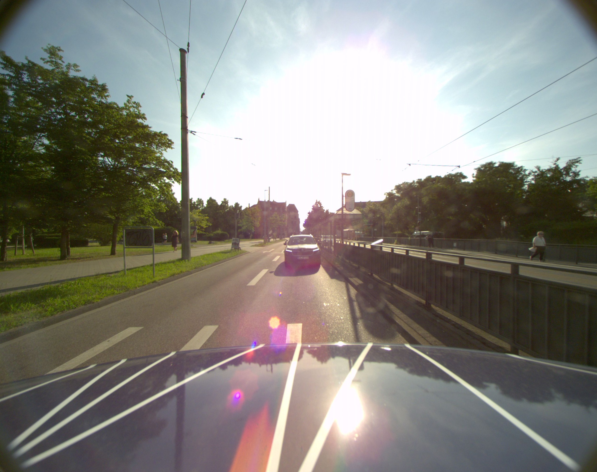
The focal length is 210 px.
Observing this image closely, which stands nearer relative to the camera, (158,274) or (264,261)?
(158,274)

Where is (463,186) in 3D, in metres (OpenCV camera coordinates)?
(25.10, -7.91, 32.20)

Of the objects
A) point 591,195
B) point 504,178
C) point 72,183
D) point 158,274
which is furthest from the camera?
point 504,178

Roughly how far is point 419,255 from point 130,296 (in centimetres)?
1771

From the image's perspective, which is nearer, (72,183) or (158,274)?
(158,274)

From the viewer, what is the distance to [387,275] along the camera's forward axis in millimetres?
5174

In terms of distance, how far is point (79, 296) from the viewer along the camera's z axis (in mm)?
5263

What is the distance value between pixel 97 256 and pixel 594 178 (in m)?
48.4

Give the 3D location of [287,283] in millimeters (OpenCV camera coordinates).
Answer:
(-411, 1540, 7211)

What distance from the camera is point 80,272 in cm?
840

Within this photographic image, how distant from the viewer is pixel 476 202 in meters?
28.5

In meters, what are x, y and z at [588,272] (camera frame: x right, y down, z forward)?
(11.51, 1.35, 8.36)

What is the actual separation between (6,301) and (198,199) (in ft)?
201

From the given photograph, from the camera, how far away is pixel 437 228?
33722 mm

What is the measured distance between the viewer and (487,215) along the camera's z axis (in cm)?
3099

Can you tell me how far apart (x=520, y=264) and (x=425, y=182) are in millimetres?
39329

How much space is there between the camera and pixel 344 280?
23.0ft

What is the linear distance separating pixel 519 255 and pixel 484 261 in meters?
3.07

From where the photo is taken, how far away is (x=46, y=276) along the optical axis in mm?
7470

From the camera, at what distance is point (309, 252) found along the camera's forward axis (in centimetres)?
1002

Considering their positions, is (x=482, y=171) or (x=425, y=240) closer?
(x=425, y=240)

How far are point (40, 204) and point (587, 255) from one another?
26010mm

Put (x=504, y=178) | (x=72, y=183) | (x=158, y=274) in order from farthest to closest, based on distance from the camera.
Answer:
1. (x=504, y=178)
2. (x=72, y=183)
3. (x=158, y=274)
